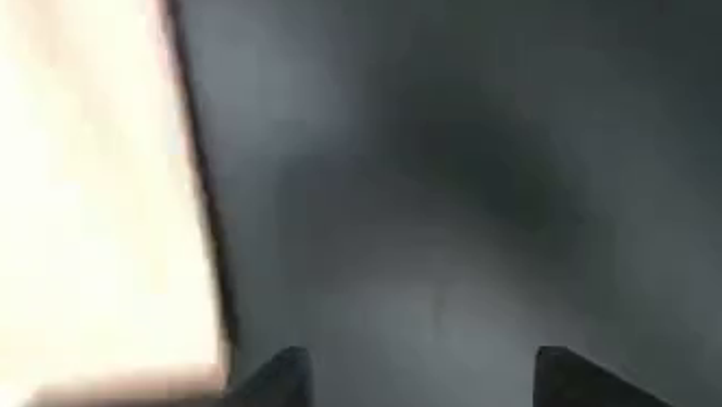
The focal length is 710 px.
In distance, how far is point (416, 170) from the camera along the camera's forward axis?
24.4cm

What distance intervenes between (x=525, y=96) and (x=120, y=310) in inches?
6.14

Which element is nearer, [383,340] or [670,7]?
[670,7]

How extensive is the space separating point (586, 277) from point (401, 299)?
0.07m

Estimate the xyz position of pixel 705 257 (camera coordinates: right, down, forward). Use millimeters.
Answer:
(118, 19, 238)

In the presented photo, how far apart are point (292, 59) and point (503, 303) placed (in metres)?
0.11

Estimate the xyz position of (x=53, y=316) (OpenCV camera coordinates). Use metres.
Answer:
(-0.107, 0.040, 0.244)

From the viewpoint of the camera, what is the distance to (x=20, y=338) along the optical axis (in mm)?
243

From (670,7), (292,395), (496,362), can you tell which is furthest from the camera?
(496,362)

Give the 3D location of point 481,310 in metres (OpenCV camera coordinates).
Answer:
(0.043, 0.038, 0.249)

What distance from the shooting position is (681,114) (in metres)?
0.23

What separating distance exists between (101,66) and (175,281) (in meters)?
0.08

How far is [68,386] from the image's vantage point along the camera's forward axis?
244 mm

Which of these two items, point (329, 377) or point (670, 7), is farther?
point (329, 377)

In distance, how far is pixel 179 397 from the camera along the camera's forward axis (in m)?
0.26

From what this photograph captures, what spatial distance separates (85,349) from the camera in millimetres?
244

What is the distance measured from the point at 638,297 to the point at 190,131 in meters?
0.16

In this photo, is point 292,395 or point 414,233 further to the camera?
point 414,233

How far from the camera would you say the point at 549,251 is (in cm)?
24.3

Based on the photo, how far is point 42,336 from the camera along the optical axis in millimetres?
244

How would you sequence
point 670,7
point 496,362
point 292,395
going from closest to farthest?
1. point 292,395
2. point 670,7
3. point 496,362

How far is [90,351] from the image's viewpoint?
0.24 m

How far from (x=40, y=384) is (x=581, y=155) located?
0.20m
